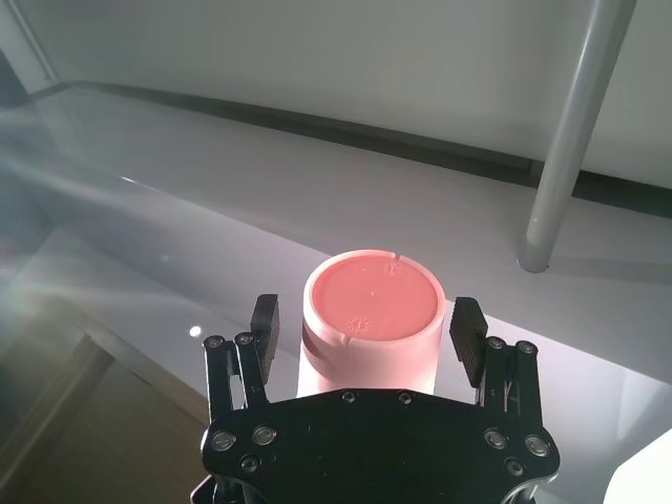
### Distance of the spot at (203, 84) from camera < 2 m? Return a boolean.
true

### Range to the spot at (306, 436) in meters?
0.11 m

### Is the spot at (109, 355) nearer the camera than the spot at (212, 251), or is it the reverse?
the spot at (212, 251)

